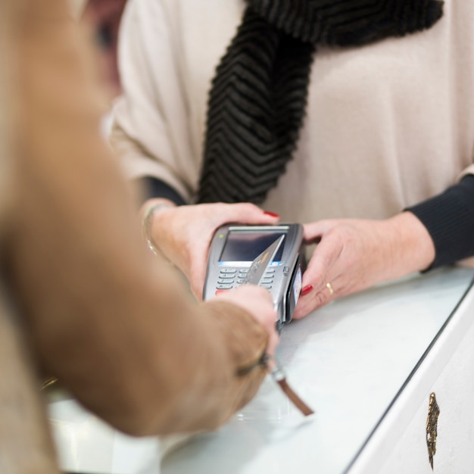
Prompt: Can you tell how far the card terminal screen is from the camera?
Response: 0.907 metres

Prompt: Who's farther from the camera here, the ornate metal drawer handle or the point at <289, 23>?
Response: the point at <289, 23>

Prompt: From where this photo was taken, how far away is the gold bracelet?
Response: 1.047 metres

Prompt: Find the depth of the point at <226, 331>.
Response: 0.660 metres

Prompt: For this image, determine the depth of the point at <387, 181>.
Response: 1.074 metres

Prompt: Is the camera more than 1.4 metres away from the point at <463, 151>?
Response: nope

Prompt: Based on this photo, what's the distance between the ornate metal drawer handle at <431, 427> and the point at <289, 23>?
Response: 0.477 metres

